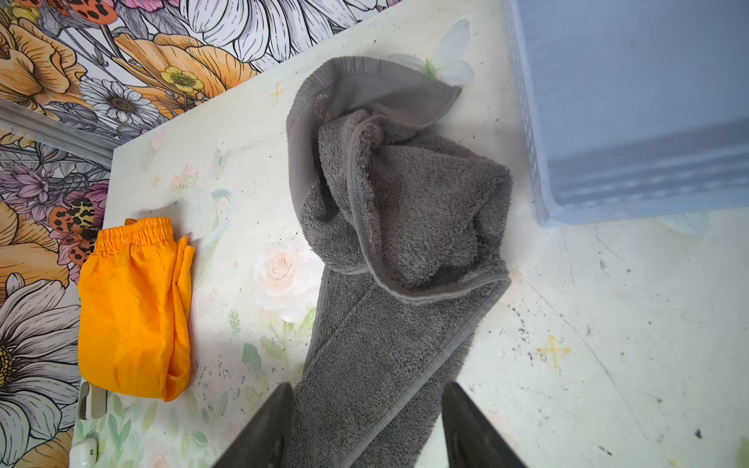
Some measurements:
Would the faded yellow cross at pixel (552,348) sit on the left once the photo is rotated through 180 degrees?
yes
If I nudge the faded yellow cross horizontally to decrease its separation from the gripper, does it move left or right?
left
